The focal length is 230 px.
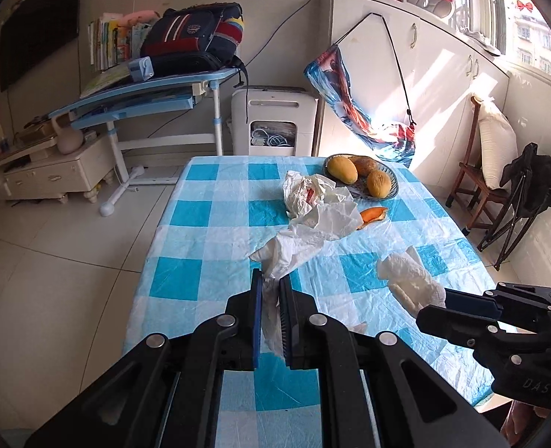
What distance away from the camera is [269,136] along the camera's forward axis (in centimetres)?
97.0

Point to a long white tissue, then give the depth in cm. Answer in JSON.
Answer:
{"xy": [306, 233], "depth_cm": 12.2}

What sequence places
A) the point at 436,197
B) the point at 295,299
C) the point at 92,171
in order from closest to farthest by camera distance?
the point at 295,299 → the point at 92,171 → the point at 436,197

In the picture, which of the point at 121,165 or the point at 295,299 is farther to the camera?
the point at 121,165

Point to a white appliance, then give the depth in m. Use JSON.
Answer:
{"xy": [272, 122], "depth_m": 0.918}

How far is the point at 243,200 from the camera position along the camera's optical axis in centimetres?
34.5

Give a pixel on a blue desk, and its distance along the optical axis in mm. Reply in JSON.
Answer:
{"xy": [150, 96], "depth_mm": 639}

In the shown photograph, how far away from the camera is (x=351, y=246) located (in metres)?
0.290

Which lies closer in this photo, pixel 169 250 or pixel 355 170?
pixel 169 250

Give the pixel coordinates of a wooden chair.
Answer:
[480,185]

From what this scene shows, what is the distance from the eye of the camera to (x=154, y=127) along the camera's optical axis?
42.13 inches

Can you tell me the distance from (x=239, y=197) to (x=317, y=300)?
198mm

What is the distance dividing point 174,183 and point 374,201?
105.1 centimetres

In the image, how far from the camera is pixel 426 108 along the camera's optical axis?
2.681ft

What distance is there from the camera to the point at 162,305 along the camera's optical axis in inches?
8.13

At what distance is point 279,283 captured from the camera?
0.104m

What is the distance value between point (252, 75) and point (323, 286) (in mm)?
1079

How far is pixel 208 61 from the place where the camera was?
548mm

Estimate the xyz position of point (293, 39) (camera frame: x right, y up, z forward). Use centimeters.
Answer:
(9.4, 87.4, 82.4)

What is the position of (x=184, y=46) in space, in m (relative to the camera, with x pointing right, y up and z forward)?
(-0.271, 0.536, 0.496)

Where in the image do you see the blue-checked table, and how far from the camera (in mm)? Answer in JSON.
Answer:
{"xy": [209, 244], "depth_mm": 276}

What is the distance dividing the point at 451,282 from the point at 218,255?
12.40 inches
